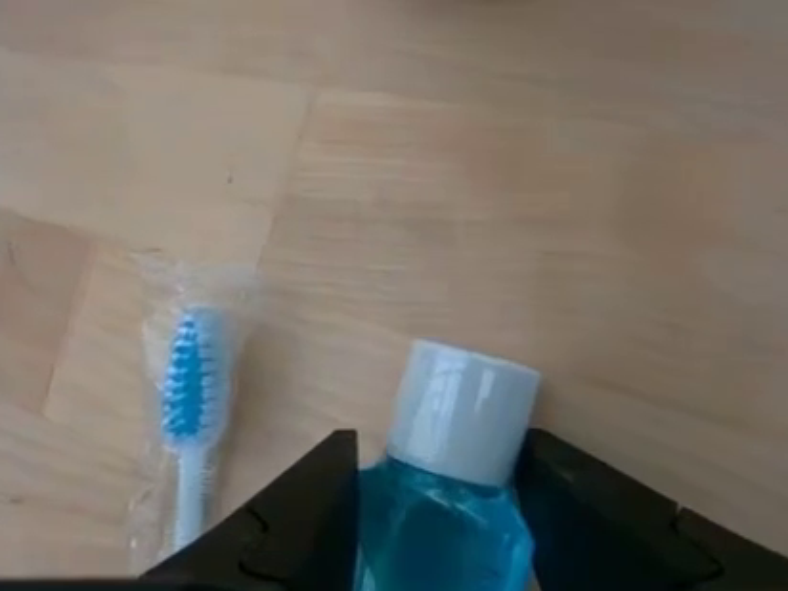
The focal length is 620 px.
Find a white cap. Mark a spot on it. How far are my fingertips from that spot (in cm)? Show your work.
Where the fingertips would meet: pixel (438, 453), depth ≈ 10.9 cm
White cap: pixel (465, 394), depth ≈ 9.8 cm
Forward = object depth − fingertip depth = 9.8 − 10.9 = -1.1 cm
Right of the fingertips ≈ 0.3 cm
Down from the fingertips ≈ -1.1 cm
Straight-line distance = √(forward² + right² + down²) = √((-1.1)² + 0.3² + (-1.1)²) = 1.6 cm
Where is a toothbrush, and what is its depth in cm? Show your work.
Position in the image: (194, 381)
Opposite edges: (160, 425), (223, 431)
Apparent size = √((223 − 160)² + (431 − 425)²) = 63 px
Real size ≈ 1.3 cm
Depth = focal length × real size / apparent size = 620 × 1.3 / 63 = 12.8 cm
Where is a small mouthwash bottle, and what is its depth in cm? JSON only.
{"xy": [444, 538], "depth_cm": 9.6}
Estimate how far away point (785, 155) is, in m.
0.099
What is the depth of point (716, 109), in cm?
10.4
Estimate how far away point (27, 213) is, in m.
0.169
